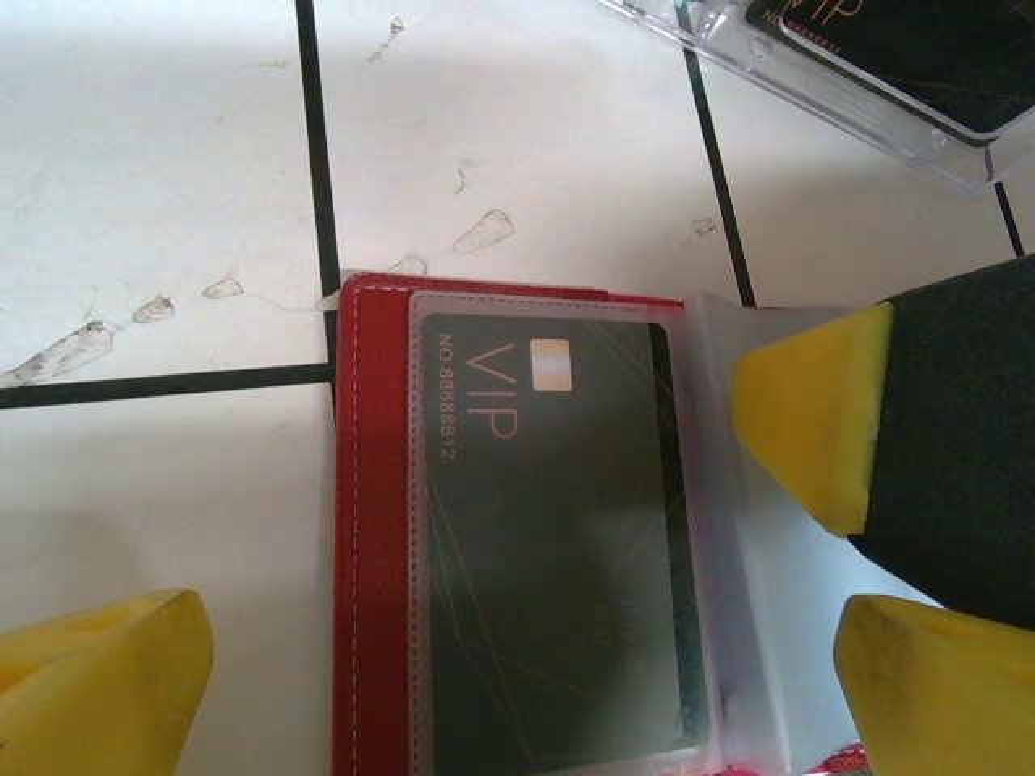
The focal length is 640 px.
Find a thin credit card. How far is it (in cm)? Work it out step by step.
Location: (566, 662)
Edge pixels: (426, 548), (688, 531)
Span in the image = √((688 − 426)² + (548 − 531)²) = 263 px
Physical span ≈ 5.3 cm
Distance from the camera = focal length × physical span / span in the image = 640 × 5.3 / 263 = 12.9 cm
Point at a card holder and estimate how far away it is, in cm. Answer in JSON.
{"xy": [770, 605], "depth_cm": 12.8}
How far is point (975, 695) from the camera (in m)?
0.07
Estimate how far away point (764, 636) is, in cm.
12.6
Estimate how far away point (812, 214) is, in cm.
17.1
